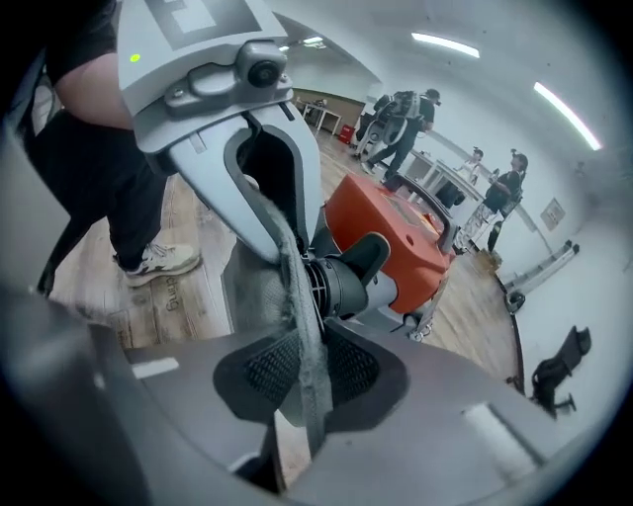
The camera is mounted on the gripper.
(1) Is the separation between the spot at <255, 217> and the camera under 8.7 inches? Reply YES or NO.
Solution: YES
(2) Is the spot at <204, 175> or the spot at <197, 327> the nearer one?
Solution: the spot at <204, 175>
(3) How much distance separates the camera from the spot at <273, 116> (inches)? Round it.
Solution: roughly 3 inches
